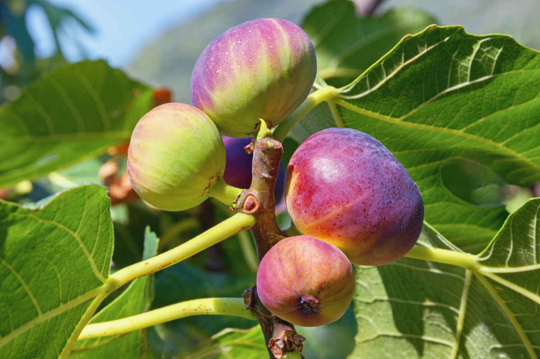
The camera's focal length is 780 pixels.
> Can you estimate how wide the yellow green fig at (175, 157) actually is in metres? Roughly is fine.
0.04 m
> Looking at the ripening fig at (354, 196), how wide is it in metres? Roughly is fine.
0.05 m
> What would you say the width of the fig tree branch at (267, 239) is in metres? Roughly is fine.
0.01 m
